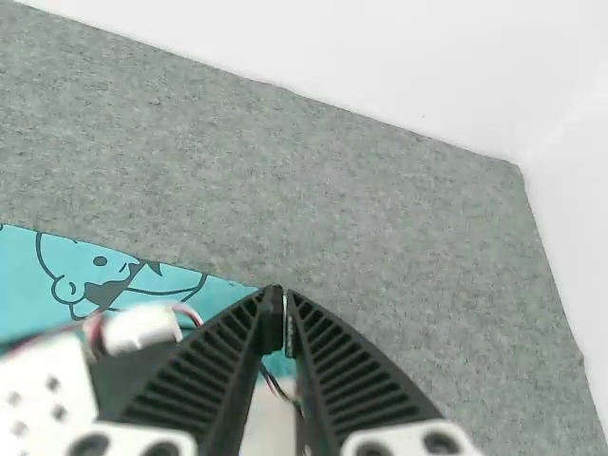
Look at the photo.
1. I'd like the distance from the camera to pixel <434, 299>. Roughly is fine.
about 19 in
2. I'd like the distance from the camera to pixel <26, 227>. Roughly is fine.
about 14 in
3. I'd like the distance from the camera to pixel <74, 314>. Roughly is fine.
about 13 in
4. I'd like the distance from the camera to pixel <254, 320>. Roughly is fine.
about 5 in
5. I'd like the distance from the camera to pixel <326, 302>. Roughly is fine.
about 17 in
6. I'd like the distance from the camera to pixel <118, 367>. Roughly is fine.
about 5 in
